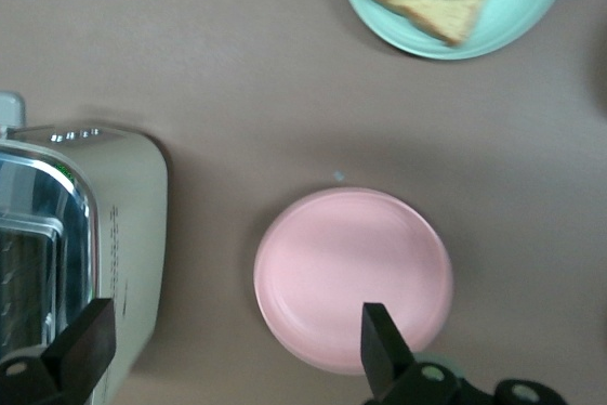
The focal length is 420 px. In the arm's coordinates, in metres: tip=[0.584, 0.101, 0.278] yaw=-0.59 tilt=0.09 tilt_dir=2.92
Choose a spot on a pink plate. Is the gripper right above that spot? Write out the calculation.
Pink plate: pixel (354, 275)
Spot straight below the gripper: (278, 192)
Error right in the picture ≈ 0.081 m
Error up in the picture ≈ -0.092 m
Picture right, in the arm's axes = (cos(yaw), sin(yaw)) = (cos(-0.59), sin(-0.59)) = (0.831, -0.556)
Picture up, in the arm's axes = (-sin(yaw), cos(yaw)) = (0.556, 0.831)
Move = error right · picture right + error up · picture up = 0.081 · (0.831, -0.556) + (-0.092) · (0.556, 0.831) = (0.016, -0.121) m
Target = tip + move = (0.584, 0.101) + (0.016, -0.121) = (0.600, -0.020) m
Length of the move = √(0.016² + (-0.121)²) = 0.122 m
Lined up (within 0.02 m)? 0.122 ≥ 0.02, so no
